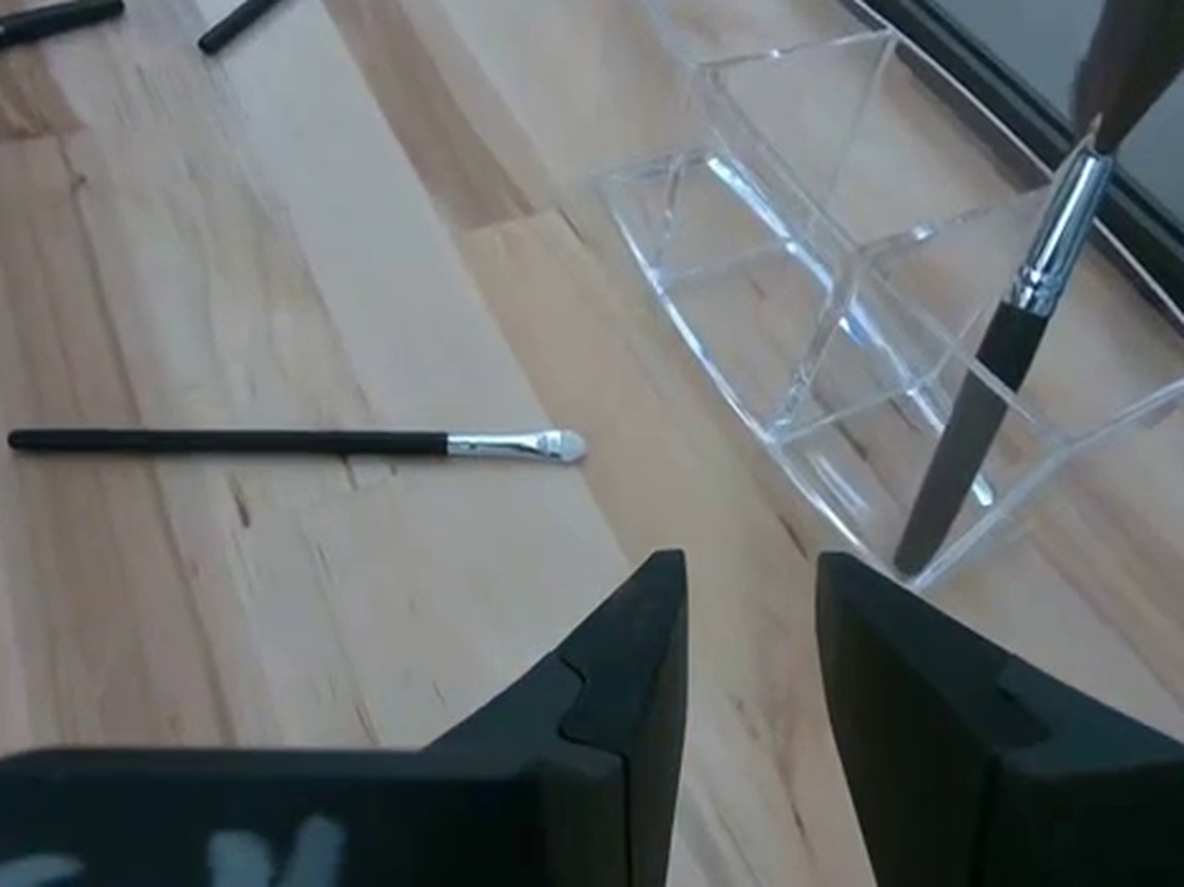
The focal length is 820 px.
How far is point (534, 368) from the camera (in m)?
0.239
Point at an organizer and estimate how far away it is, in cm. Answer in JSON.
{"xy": [830, 219], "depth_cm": 29.6}
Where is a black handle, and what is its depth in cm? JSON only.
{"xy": [31, 438], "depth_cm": 19.9}
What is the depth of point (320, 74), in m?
0.295
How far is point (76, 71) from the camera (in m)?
0.275
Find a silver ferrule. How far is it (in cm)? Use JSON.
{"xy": [1087, 169], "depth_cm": 15.4}
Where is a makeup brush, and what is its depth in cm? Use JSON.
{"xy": [1142, 59], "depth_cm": 15.2}
